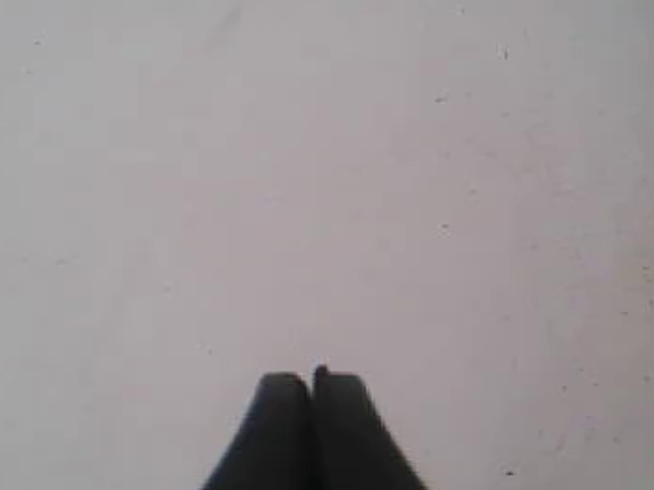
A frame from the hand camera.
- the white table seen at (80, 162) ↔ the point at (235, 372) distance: 12.9 centimeters
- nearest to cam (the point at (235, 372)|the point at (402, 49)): the point at (235, 372)
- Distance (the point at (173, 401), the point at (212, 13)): 21.7 centimeters
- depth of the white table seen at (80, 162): 36.5 centimeters
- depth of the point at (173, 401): 28.1 centimeters
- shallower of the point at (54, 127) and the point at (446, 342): the point at (446, 342)
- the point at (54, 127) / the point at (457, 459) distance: 22.4 centimeters
